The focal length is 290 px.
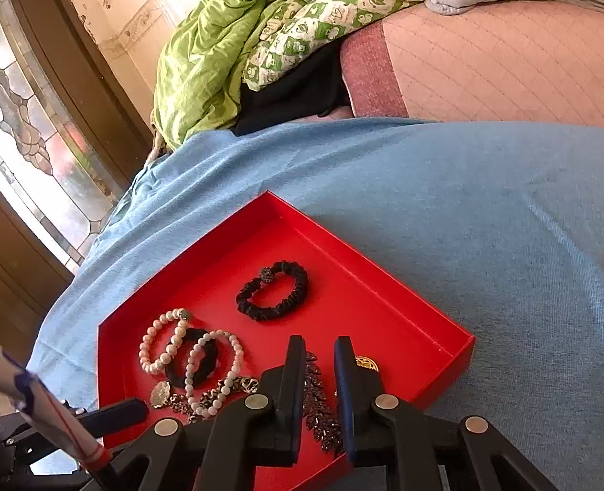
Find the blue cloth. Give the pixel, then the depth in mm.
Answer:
(512, 206), 194 mm

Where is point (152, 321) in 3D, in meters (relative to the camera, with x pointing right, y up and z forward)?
(-0.155, -0.075, 0.267)

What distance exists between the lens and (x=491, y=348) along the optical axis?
5.23 inches

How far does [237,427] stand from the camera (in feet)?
0.211

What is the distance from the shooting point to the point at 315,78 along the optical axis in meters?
0.470

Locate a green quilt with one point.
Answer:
(274,10)

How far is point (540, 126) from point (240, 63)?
0.537m

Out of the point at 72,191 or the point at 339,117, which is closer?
the point at 339,117

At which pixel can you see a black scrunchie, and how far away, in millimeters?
(274, 291), 233 millimeters

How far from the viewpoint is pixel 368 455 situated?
0.061 metres

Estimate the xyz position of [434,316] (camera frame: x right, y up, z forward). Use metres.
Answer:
(0.067, -0.035, 0.135)

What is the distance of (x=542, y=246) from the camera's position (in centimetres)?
15.8

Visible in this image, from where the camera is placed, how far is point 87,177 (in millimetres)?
810

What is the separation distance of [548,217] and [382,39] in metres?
0.349

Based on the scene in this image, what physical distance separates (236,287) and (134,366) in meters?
0.131

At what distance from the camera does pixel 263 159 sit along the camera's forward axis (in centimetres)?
42.9

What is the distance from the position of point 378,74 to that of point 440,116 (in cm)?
11.3

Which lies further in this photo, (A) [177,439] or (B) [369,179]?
(B) [369,179]

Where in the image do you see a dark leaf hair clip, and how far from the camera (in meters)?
(321,417), 0.138 meters

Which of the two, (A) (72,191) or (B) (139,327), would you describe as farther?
(A) (72,191)

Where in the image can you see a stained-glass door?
[20,130]

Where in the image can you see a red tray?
(417, 321)

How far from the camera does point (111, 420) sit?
0.428ft
